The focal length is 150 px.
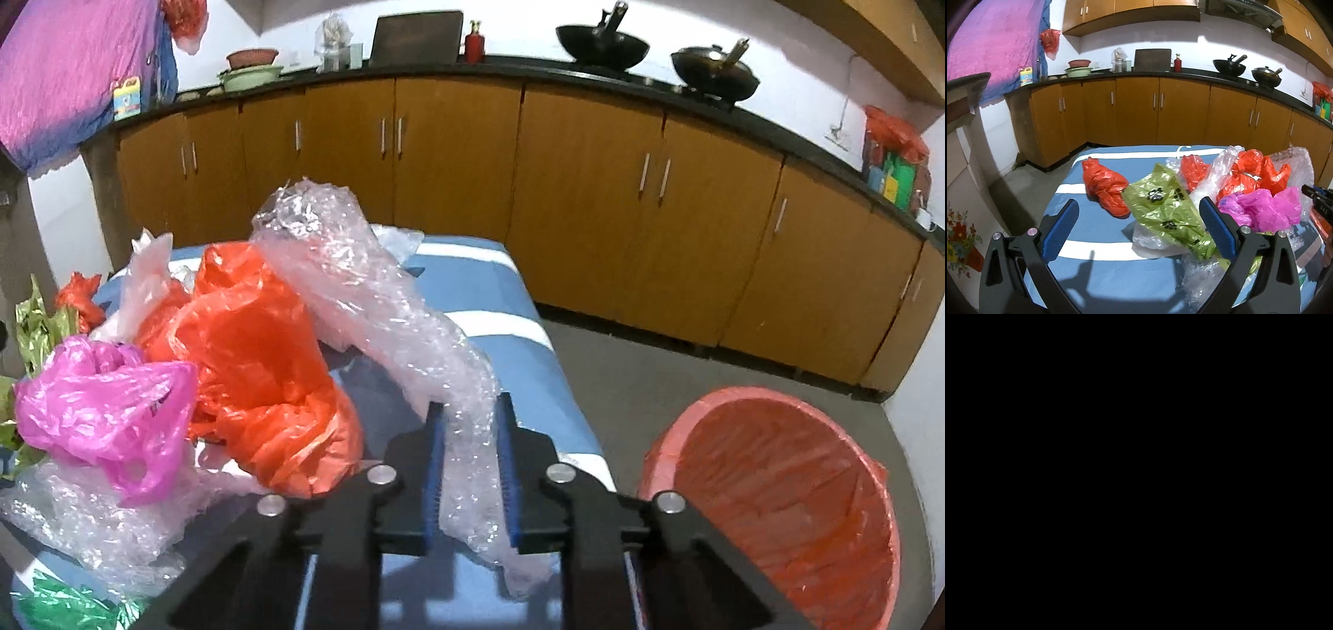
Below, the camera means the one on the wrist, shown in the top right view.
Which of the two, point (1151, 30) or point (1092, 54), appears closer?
point (1151, 30)

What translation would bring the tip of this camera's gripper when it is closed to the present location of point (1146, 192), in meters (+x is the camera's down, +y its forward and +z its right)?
(0.002, 0.018, 0.007)

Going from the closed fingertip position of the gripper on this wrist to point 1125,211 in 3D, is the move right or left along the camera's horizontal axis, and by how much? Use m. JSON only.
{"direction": "left", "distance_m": 0.023}

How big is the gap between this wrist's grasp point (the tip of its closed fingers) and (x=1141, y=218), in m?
0.030

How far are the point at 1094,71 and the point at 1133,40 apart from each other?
690 mm

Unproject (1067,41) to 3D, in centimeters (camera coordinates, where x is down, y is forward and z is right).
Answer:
(-156.6, 137.4, -97.8)

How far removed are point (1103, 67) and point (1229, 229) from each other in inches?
81.55

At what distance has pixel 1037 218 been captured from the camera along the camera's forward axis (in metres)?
0.747

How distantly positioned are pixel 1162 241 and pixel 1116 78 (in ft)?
4.114

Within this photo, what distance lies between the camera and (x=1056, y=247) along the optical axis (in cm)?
6.8

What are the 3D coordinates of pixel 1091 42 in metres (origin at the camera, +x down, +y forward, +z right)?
(-1.601, 1.540, -0.683)

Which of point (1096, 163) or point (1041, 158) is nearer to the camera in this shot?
point (1096, 163)

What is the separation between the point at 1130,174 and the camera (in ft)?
1.085

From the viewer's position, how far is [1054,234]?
0.220 feet

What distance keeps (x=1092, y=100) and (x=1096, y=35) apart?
3.771 ft

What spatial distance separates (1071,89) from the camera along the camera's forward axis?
1169 millimetres

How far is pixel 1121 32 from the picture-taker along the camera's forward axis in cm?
136.3

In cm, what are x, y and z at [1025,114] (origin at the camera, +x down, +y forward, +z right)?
(-35.2, 92.1, -94.7)

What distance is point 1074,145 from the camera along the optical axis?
1388 mm

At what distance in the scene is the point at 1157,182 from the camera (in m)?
0.154

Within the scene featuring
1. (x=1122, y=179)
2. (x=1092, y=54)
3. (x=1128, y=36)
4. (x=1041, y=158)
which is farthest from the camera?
(x=1092, y=54)

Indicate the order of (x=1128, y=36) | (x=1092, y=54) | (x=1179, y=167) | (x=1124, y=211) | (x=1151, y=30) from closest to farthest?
(x=1124, y=211), (x=1179, y=167), (x=1151, y=30), (x=1128, y=36), (x=1092, y=54)

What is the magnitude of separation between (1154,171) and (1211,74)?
1.574 metres

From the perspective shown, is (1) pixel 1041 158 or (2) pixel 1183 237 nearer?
(2) pixel 1183 237

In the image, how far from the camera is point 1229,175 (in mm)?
191

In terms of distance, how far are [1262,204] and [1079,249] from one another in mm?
237

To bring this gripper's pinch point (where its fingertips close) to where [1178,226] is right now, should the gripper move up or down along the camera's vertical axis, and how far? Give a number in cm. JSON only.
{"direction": "down", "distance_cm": 3.7}
